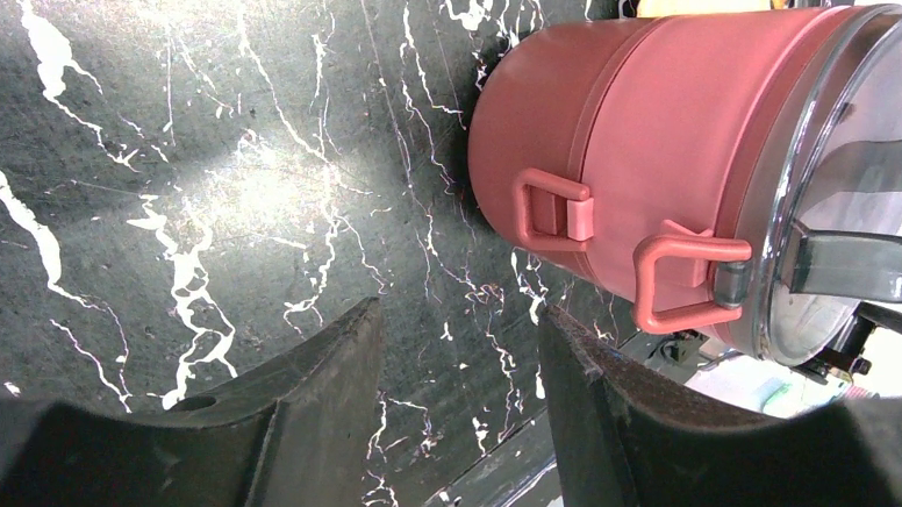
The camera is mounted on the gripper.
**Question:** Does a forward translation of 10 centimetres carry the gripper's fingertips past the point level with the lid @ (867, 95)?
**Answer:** Yes.

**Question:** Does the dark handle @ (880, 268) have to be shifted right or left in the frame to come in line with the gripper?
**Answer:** Left.

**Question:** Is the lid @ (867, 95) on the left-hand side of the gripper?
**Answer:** No.

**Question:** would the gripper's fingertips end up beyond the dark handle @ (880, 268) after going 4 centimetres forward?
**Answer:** Yes.

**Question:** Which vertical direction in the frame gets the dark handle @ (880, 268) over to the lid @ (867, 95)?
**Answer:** Up.

